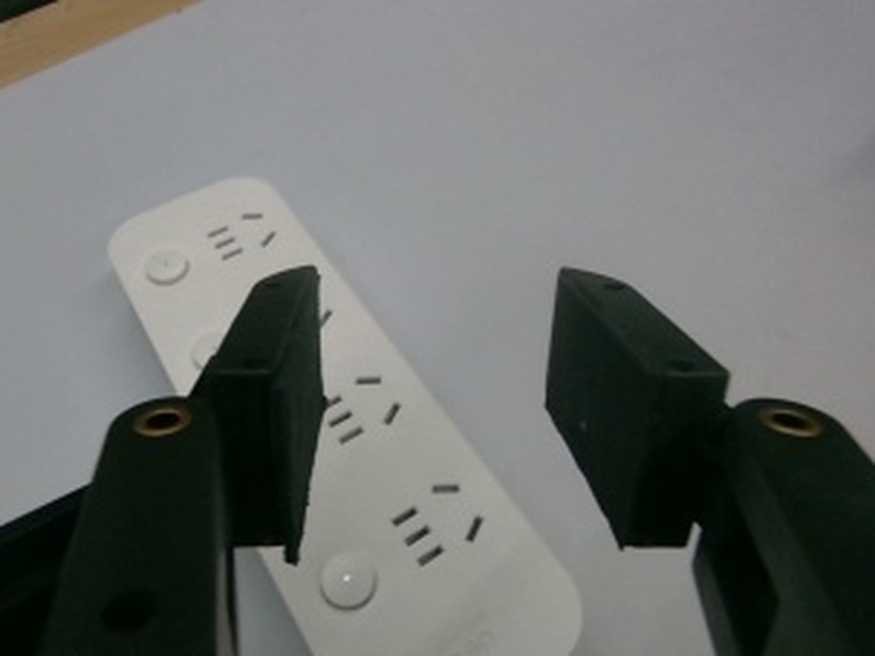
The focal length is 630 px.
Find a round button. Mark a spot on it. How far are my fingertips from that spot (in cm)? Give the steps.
Where the fingertips would meet: pixel (448, 358), depth ≈ 11.2 cm
Round button: pixel (347, 573), depth ≈ 16.5 cm
Ahead = object depth − fingertip depth = 16.5 − 11.2 = 5.3 cm
Right of the fingertips ≈ -2.2 cm
Down from the fingertips ≈ 5.8 cm
Straight-line distance = √(ahead² + right² + down²) = √(5.3² + (-2.2)² + 5.8²) = 8.2 cm
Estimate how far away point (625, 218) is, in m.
0.282
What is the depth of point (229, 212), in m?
0.239
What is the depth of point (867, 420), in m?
0.226
